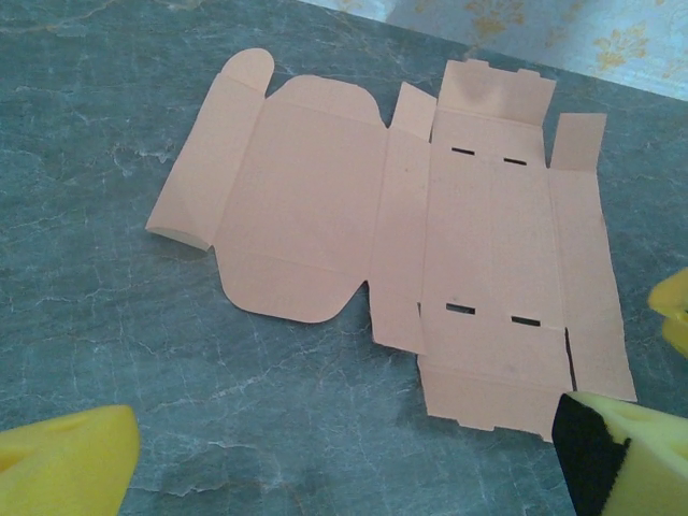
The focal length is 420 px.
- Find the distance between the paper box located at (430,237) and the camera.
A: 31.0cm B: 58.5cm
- A: 31.0cm
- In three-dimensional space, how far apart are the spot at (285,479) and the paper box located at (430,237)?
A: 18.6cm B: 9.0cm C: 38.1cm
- A: 18.6cm
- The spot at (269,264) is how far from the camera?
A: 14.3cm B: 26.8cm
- B: 26.8cm
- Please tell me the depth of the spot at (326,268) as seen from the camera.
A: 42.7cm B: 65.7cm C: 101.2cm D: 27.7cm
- D: 27.7cm
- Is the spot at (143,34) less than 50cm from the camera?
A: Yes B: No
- A: Yes
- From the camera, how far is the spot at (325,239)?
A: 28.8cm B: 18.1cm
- A: 28.8cm
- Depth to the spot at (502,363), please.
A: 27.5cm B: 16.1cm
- A: 27.5cm
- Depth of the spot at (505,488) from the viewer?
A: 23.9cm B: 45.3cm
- A: 23.9cm
